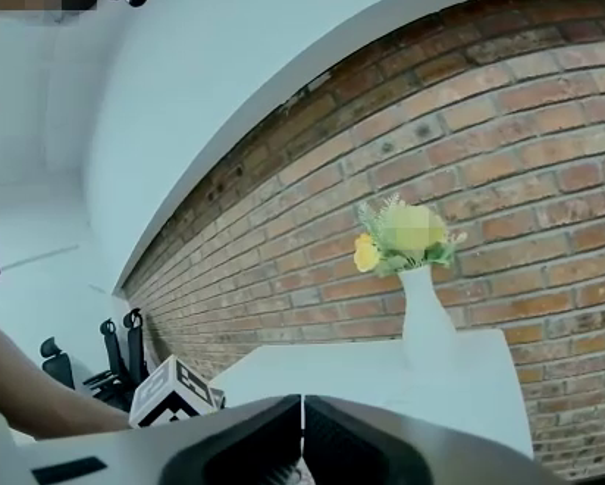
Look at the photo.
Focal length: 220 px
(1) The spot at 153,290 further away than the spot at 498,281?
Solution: yes
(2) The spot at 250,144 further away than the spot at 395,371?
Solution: yes
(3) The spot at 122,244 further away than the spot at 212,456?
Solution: yes
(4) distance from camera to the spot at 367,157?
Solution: 19.2in
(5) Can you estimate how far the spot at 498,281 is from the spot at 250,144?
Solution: 29.3in
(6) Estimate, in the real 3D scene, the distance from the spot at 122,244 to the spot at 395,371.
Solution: 65.9in
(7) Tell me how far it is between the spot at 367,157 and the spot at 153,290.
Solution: 65.5in
